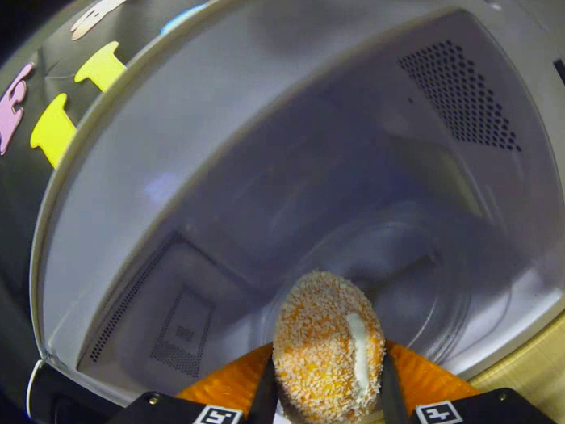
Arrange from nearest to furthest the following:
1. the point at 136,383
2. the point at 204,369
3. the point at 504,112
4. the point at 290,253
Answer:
1. the point at 504,112
2. the point at 136,383
3. the point at 204,369
4. the point at 290,253

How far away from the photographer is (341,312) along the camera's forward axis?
4.27 inches

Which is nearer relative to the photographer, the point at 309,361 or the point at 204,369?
the point at 309,361

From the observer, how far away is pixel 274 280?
1.030ft

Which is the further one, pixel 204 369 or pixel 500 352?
pixel 204 369

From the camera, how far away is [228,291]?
0.305 m

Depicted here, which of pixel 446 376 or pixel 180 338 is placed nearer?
pixel 446 376

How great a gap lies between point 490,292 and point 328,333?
0.117 meters

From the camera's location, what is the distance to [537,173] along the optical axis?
66mm

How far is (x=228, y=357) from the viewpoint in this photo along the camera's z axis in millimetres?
220

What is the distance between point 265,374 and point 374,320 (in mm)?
61

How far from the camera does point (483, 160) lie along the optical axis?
0.101 metres

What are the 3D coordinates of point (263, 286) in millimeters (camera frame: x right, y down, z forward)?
(-26, 106, 314)

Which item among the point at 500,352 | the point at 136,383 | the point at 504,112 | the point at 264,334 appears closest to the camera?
the point at 504,112

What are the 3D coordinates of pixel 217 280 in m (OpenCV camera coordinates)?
(-0.084, 0.095, 0.307)

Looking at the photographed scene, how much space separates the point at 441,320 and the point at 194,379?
216 mm

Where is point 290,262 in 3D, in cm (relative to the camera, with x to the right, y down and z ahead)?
(1.0, 7.2, 31.7)

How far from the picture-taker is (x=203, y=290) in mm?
293

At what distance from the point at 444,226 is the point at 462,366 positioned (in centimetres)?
13.8

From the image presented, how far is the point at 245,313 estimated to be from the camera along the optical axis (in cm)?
28.5

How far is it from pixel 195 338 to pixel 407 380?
0.222 meters

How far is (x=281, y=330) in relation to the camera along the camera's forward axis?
115 millimetres

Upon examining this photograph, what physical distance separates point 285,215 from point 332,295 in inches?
7.72
